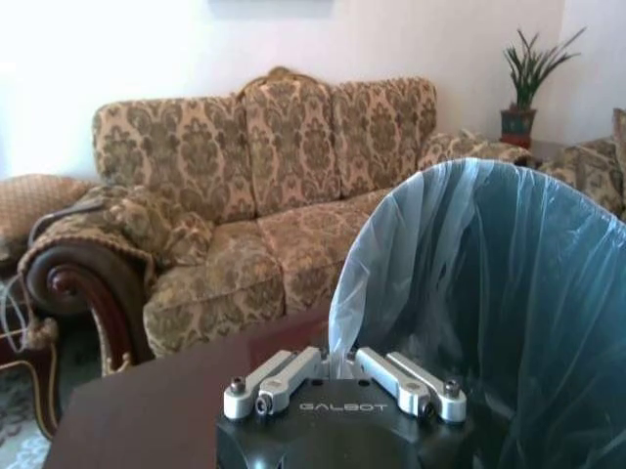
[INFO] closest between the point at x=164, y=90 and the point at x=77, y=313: the point at x=77, y=313
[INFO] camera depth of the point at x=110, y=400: 765 millimeters
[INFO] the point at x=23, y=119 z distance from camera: 1721 millimeters
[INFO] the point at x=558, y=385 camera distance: 248 millimeters
